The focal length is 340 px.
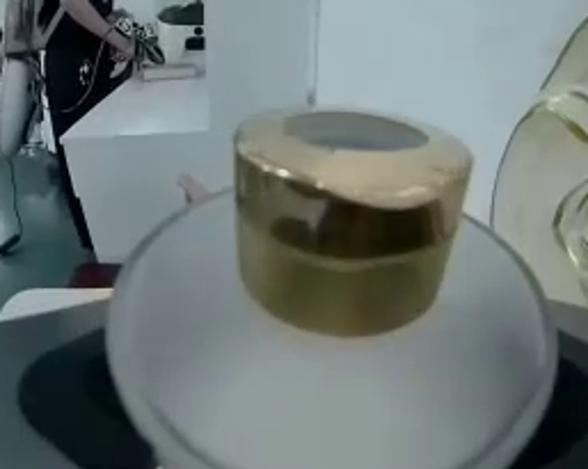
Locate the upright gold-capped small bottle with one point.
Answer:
(330,351)

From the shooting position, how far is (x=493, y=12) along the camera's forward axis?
203mm

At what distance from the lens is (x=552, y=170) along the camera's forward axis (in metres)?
0.146

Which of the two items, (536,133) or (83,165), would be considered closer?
(536,133)

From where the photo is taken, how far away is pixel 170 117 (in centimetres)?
86.5

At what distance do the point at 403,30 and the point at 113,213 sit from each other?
2.677ft

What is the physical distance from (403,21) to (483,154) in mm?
207

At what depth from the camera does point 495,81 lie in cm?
22.4

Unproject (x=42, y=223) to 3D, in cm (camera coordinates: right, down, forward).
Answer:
(-133.1, 0.9, 169.2)

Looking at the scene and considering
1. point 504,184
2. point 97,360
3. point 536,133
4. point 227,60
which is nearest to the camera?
point 97,360

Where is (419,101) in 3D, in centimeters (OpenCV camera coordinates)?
(14.0, -14.3, 34.6)

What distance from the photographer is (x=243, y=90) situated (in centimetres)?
75.5

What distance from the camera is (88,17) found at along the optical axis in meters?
1.017

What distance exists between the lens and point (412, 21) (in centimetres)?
32.4

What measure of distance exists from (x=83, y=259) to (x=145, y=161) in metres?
0.946

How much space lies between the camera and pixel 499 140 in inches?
9.25

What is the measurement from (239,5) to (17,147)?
116.0 cm

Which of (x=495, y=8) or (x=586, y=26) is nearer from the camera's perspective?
(x=586, y=26)
